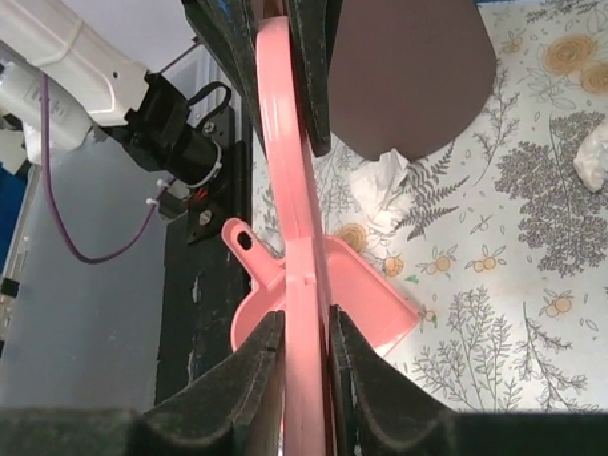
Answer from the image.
Query: Work out how far the spot at pixel (x=506, y=337) is from the camera's viewpoint. Use cm. Number only.
Result: 34.9
Query: Give me the direct distance from the spot at pixel (x=244, y=146) to the spot at pixel (x=556, y=450). Use cm. Number only.
Result: 62.9
Query: Between the spot at pixel (x=486, y=9) and the spot at pixel (x=455, y=64), how far is it in cm? Number only.
Result: 13.4
Query: Where along the depth axis is the spot at pixel (x=244, y=146), counting from the camera in cm? Number only.
Result: 64.3
Query: The spot at pixel (x=252, y=161) from the spot at pixel (x=506, y=337), distance in cm? Number only.
Result: 37.5
